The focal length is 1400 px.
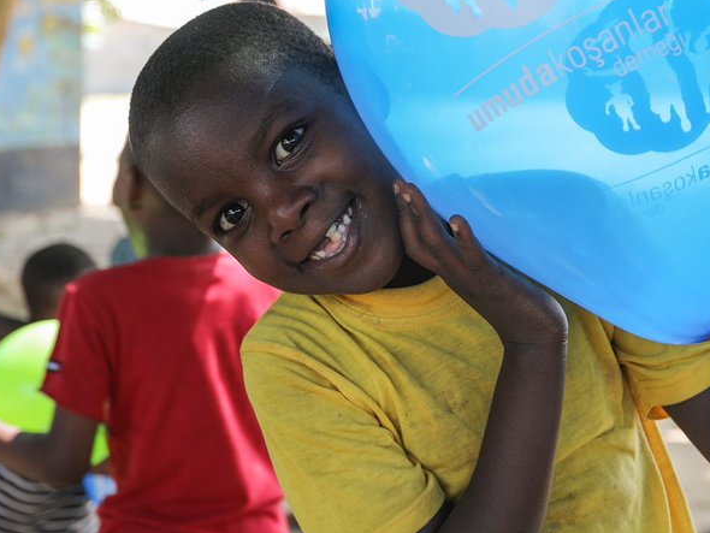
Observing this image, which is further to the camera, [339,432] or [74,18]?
[74,18]

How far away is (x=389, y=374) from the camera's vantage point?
131 cm

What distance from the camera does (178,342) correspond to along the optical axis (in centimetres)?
224

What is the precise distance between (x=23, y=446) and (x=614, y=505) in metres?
1.23

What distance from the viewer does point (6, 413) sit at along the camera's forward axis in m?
2.52

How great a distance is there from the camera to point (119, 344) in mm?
2229

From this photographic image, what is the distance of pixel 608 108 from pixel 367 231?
10.6 inches

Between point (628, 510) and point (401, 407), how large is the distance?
248mm

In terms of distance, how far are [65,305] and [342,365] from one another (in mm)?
1046

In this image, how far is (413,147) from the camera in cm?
120

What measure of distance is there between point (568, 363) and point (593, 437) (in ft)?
0.24

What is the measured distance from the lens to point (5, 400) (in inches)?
99.2

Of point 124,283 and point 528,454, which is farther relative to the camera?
point 124,283

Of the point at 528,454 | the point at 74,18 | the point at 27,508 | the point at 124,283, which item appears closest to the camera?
the point at 528,454

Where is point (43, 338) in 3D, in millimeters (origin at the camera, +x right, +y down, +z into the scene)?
(-554, 128, 2518)

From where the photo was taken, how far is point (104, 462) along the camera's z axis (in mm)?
2521

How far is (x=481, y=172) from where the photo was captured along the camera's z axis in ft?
3.84

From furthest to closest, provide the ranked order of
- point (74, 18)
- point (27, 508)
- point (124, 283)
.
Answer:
1. point (74, 18)
2. point (27, 508)
3. point (124, 283)

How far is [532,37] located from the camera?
3.69ft

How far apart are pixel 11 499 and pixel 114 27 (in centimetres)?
2811

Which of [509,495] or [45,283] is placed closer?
[509,495]

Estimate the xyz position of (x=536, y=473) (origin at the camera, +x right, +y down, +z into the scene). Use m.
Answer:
(0.16, 0.18, 1.21)

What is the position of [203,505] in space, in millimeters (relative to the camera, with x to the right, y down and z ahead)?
(-236, 375, 2211)
